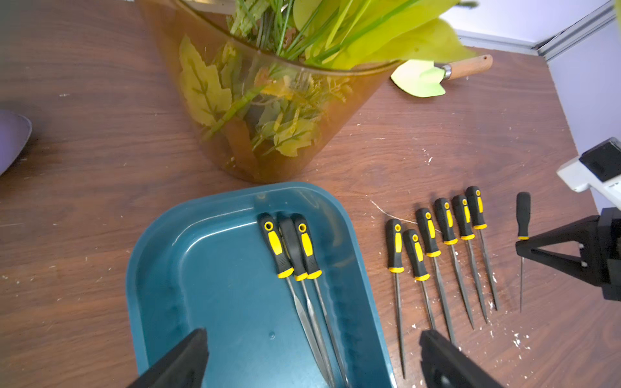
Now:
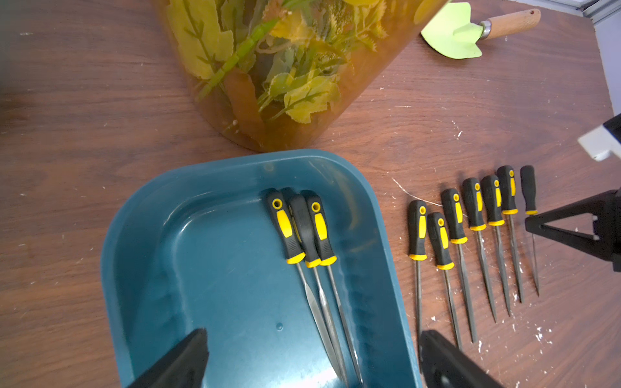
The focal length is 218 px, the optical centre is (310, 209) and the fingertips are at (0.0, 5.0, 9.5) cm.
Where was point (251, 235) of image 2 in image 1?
[246, 253]
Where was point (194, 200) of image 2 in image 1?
[198, 224]
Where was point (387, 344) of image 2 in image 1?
[369, 350]
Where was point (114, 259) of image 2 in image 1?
[136, 275]
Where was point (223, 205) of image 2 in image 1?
[223, 228]
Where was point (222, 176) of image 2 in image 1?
[222, 205]
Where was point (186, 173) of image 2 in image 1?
[193, 204]
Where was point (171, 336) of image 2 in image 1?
[176, 341]
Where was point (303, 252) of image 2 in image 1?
[292, 267]
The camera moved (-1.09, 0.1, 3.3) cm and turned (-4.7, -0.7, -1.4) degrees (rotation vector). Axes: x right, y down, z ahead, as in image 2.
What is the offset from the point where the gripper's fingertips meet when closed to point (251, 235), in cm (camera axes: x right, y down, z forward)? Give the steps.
In image 1: (246, 253)
Lens distortion: small
With the camera's turn undone = (246, 253) rotated by (4.7, 0.7, 1.4) degrees = (249, 233)
Parallax in x = 249 − 251 = -2 px, too small to triangulate
Depth by eye ≈ 19.2 cm
Right of the camera = (x − centre x) × depth / focal length = (251 − 310) × 19.2 / 218 = -5.2 cm
Down from the camera = (y − centre y) × depth / focal length = (235 − 209) × 19.2 / 218 = 2.3 cm
From the fingertips = (right, down, depth) − fingertips = (-5.2, 2.3, 19.2) − (0.0, 5.0, 9.5) = (-5.2, -2.7, 9.7) cm
Between the fingers? no
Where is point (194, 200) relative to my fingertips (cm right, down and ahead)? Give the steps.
In image 1: (198, 224)
Lens distortion: small
With the camera's turn undone = (198, 224) rotated by (4.7, 0.7, 1.4) degrees = (201, 203)
Parallax in x = 201 − 194 = 7 px, too small to triangulate
Depth by eye ≈ 16.4 cm
Right of the camera = (x − centre x) × depth / focal length = (194 − 310) × 16.4 / 218 = -8.7 cm
Down from the camera = (y − centre y) × depth / focal length = (200 − 209) × 16.4 / 218 = -0.7 cm
From the fingertips = (right, down, depth) − fingertips = (-8.7, -0.7, 16.4) − (0.0, 5.0, 9.5) = (-8.7, -5.7, 6.9) cm
Between the fingers? no
